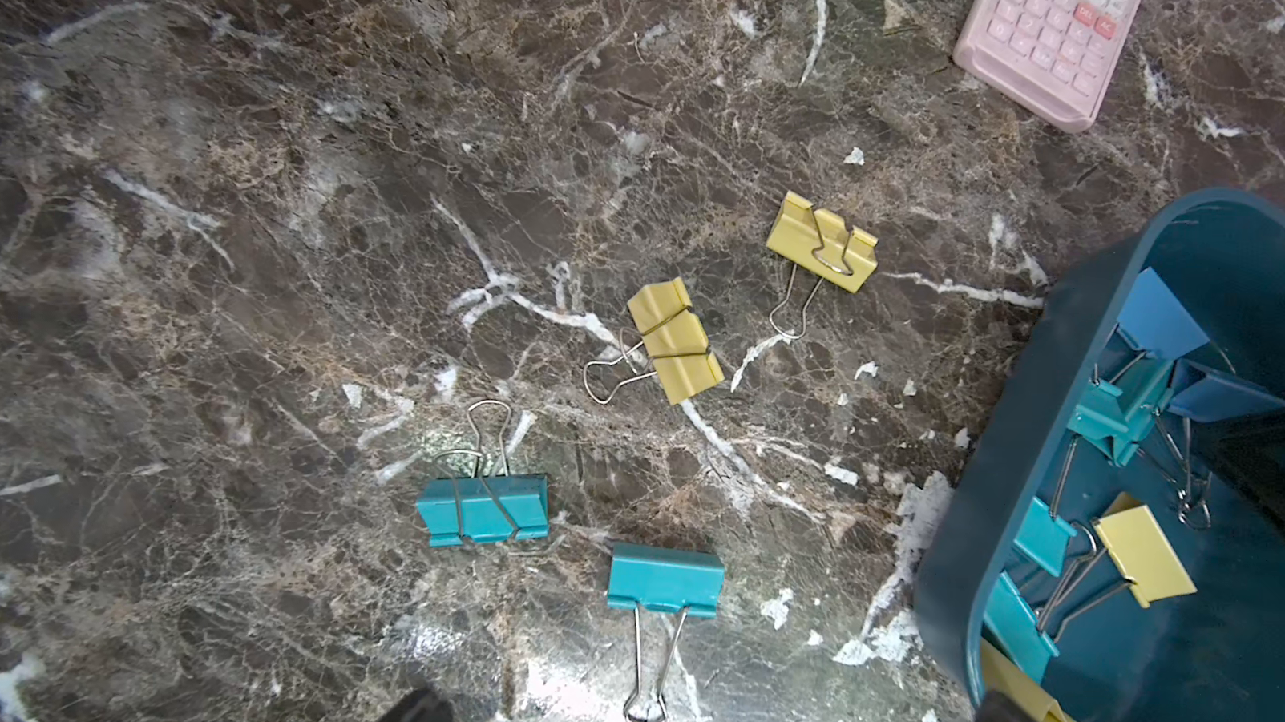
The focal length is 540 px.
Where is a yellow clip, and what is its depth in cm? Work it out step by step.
Position in the image: (844, 263)
Endpoints: (776, 219), (875, 268)
Size in pixels = √((875 - 776)² + (268 - 219)²) = 110 px
Actual size ≈ 5.1 cm
Distance from the camera = focal length · actual size / size in pixels = 540 · 5.1 / 110 = 25.0 cm
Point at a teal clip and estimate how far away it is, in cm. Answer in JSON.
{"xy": [668, 580], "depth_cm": 24.0}
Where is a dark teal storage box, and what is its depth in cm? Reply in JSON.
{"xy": [1191, 683], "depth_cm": 25.8}
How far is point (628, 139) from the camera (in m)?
0.257
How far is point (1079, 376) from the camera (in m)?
0.222
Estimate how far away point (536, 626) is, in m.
0.247
